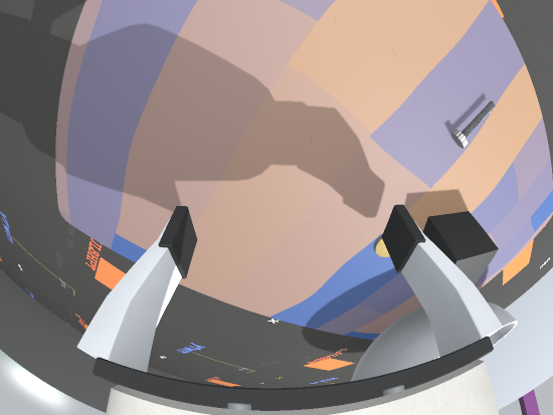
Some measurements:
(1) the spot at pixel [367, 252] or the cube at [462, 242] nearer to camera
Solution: the cube at [462, 242]
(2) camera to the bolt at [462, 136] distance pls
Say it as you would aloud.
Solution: eight centimetres
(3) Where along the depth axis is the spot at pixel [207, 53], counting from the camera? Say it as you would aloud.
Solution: seven centimetres
